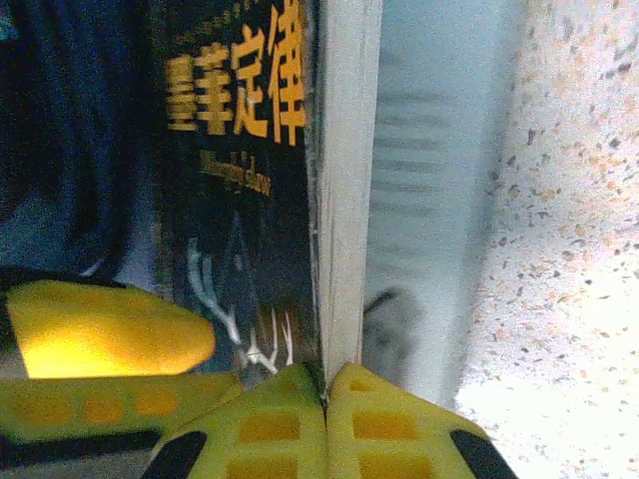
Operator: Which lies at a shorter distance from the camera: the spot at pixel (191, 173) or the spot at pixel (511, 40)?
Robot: the spot at pixel (511, 40)
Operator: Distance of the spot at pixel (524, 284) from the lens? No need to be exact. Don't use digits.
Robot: one hundred twenty-eight millimetres
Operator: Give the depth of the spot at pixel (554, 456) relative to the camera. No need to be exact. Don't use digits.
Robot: one hundred thirty-three millimetres
